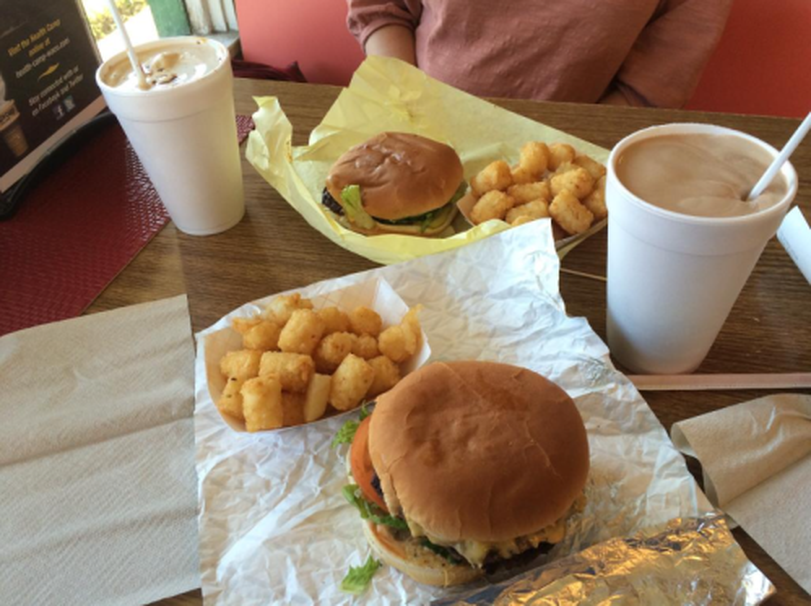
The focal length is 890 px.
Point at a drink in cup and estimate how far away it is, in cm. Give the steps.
Position in the image: (685, 238)
Endpoints: (646, 371), (717, 127)
Size in the image = sqrt((717 - 646)^2 + (371 - 127)^2) = 254 px
Physical size: about 13.3 cm
Distance = focal length * physical size / size in the image = 890 * 13.3 / 254 = 46.6 cm
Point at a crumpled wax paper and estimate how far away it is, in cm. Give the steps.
Position in the image: (395, 112)
Endpoints: (246, 155), (607, 151)
Size in the image = sqrt((607 - 246)^2 + (155 - 151)^2) = 361 px
Physical size: about 30.0 cm
Distance = focal length * physical size / size in the image = 890 * 30.0 / 361 = 74.0 cm
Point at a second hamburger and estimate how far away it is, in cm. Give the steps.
Position in the image: (395, 186)
Endpoints: (324, 190), (464, 182)
Size in the image = sqrt((464 - 324)^2 + (190 - 182)^2) = 140 px
Physical size: about 10.4 cm
Distance = focal length * physical size / size in the image = 890 * 10.4 / 140 = 66.1 cm
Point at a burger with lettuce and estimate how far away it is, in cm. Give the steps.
Position in the image: (467, 470)
Endpoints: (359, 512), (581, 421)
Size in the image = sqrt((581 - 359)^2 + (512 - 421)^2) = 240 px
Physical size: about 11.8 cm
Distance = focal length * physical size / size in the image = 890 * 11.8 / 240 = 43.8 cm
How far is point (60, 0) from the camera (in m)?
0.70
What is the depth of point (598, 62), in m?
0.80
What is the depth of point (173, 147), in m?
0.58
